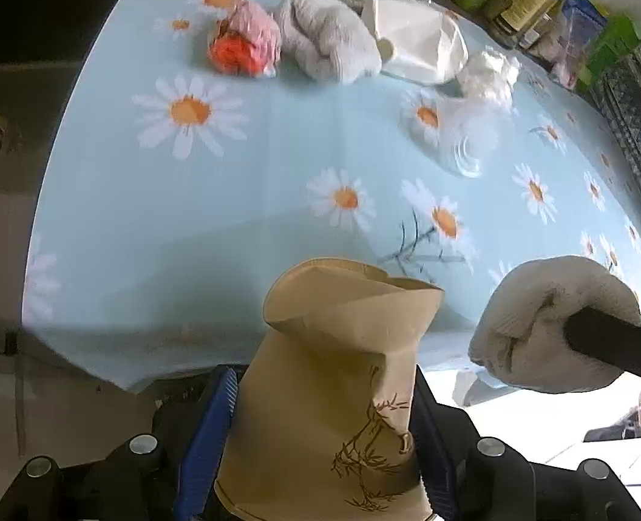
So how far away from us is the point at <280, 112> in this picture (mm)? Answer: That's 219 millimetres.
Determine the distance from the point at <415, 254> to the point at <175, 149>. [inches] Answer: roughly 5.9 inches
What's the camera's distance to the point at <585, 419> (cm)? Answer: About 147.1 centimetres from the camera.
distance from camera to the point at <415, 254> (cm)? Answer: Looks like 22.0 centimetres.
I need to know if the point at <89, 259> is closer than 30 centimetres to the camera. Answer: Yes.
